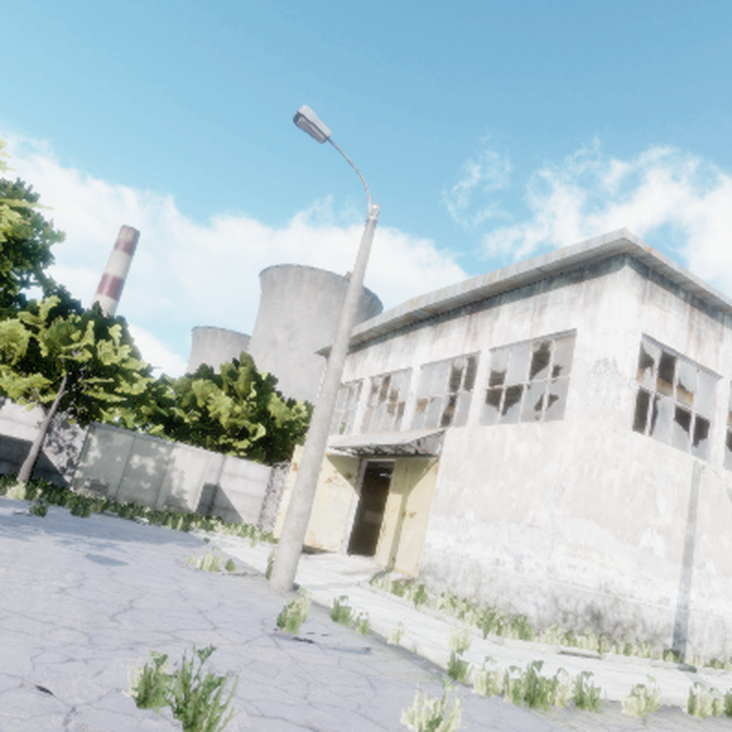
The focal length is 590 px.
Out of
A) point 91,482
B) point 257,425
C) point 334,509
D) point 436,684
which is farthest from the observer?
point 257,425

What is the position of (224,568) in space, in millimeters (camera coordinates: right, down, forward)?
(-3182, 4626, 13276)

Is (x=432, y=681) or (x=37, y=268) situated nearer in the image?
(x=432, y=681)

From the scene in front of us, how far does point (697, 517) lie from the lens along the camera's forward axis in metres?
15.4

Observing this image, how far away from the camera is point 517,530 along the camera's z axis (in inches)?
605

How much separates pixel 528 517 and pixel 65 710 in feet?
42.7

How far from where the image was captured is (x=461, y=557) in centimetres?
1690

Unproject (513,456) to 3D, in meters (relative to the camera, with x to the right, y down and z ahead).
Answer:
(4.21, 2.60, 16.43)

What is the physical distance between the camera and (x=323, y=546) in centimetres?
2343

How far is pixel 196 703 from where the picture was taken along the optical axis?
3.96 m

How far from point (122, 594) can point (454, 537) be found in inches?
447

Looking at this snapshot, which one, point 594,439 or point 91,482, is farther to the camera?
point 91,482

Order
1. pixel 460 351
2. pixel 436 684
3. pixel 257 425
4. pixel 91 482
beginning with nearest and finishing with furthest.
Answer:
pixel 436 684, pixel 460 351, pixel 91 482, pixel 257 425

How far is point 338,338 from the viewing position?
13.3 m

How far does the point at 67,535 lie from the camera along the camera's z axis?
13.2m

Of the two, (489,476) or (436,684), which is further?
(489,476)

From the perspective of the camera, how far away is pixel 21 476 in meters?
24.2

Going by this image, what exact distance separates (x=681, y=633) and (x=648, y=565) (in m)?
2.18

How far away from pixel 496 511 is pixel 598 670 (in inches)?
232

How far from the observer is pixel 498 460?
16.9 metres

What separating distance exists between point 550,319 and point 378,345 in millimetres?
10566

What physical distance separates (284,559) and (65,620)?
6.17 m

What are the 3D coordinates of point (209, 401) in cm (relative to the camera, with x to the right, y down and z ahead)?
(-814, 193, 3123)
